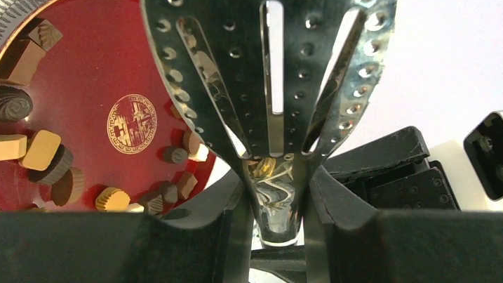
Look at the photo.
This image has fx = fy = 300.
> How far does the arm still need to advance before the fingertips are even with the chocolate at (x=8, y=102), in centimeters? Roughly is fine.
7
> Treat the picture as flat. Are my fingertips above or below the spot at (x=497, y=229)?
above
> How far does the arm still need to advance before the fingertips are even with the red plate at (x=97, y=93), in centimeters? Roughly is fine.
14
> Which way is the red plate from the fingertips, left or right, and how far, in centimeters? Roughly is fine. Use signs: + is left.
+19
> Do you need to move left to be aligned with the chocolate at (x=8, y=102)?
yep
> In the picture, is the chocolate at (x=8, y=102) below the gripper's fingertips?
nope
